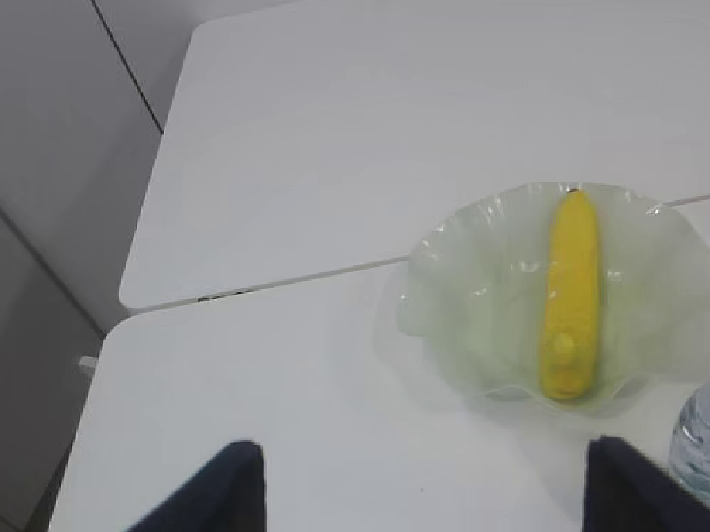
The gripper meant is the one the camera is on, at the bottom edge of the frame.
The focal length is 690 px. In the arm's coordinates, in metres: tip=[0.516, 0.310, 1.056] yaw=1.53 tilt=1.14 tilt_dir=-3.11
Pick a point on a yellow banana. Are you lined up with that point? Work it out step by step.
Yellow banana: at (568, 360)
Going straight down, the gripper lands: below the picture
Error right in the picture ≈ 0.055 m
Error up in the picture ≈ 0.195 m
Picture right, in the arm's axes = (cos(yaw), sin(yaw)) = (cos(1.53), sin(1.53)) = (0.041, 0.999)
Picture up, in the arm's axes = (-sin(yaw), cos(yaw)) = (-0.999, 0.041)
Move = error right × picture right + error up × picture up = 0.055 × (0.041, 0.999) + 0.195 × (-0.999, 0.041) = (-0.193, 0.063) m
Goal = tip + move = (0.516, 0.310) + (-0.193, 0.063) = (0.323, 0.373) m
Length of the move = √((-0.193)² + 0.063²) = 0.203 m
Lined up (within 0.02 m)? 0.203 ≥ 0.02, so no
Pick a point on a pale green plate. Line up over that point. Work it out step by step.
Pale green plate: at (473, 299)
Going straight down, the gripper lands: below the picture
Error right in the picture ≈ 0.002 m
Error up in the picture ≈ 0.320 m
Picture right, in the arm's axes = (cos(yaw), sin(yaw)) = (cos(1.53), sin(1.53)) = (0.041, 0.999)
Picture up, in the arm's axes = (-sin(yaw), cos(yaw)) = (-0.999, 0.041)
Move = error right × picture right + error up × picture up = 0.002 × (0.041, 0.999) + 0.320 × (-0.999, 0.041) = (-0.320, 0.015) m
Goal = tip + move = (0.516, 0.310) + (-0.320, 0.015) = (0.196, 0.325) m
Length of the move = √((-0.320)² + 0.015²) = 0.320 m
Lined up already (within 0.02 m)? 0.320 ≥ 0.02, so no
